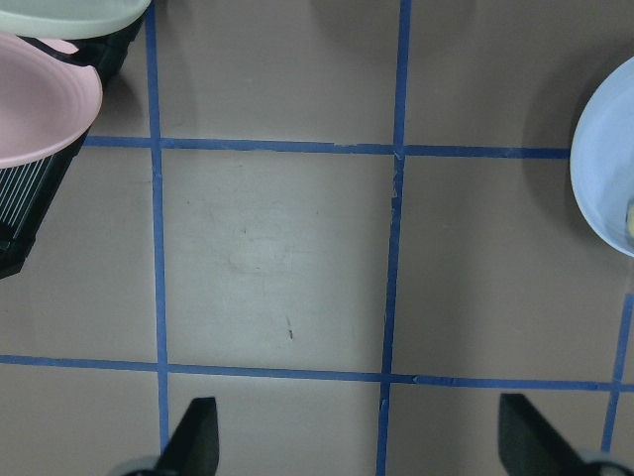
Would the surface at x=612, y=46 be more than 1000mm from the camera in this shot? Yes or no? No
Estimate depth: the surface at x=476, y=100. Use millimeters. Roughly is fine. 436mm
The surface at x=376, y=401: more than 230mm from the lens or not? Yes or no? Yes
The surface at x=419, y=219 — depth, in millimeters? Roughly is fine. 459mm
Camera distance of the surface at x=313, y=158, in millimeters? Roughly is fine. 452mm
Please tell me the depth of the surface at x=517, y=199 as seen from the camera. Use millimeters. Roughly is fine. 453mm
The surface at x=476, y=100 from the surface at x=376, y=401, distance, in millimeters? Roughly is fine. 324mm
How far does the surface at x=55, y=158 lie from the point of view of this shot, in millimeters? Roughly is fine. 441mm
